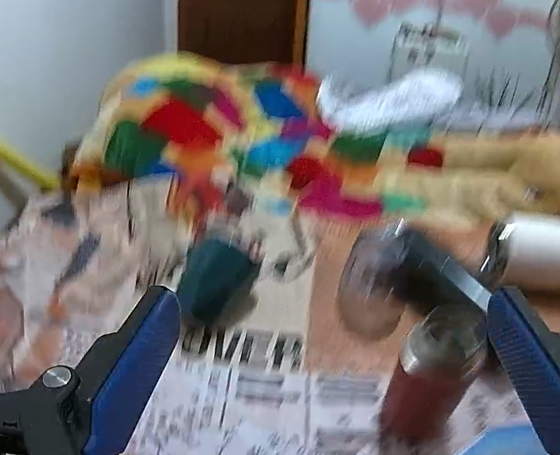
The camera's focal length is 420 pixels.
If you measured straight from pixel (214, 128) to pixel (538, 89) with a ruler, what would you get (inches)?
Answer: Approximately 82.4 in.
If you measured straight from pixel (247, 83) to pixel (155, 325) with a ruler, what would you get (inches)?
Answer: Approximately 44.3 in.
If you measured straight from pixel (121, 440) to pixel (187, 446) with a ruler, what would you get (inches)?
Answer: Approximately 11.3 in.
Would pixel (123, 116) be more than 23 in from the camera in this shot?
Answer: yes
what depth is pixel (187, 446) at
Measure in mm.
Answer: Approximately 325 mm.
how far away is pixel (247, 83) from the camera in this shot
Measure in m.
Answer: 1.140 m or so.
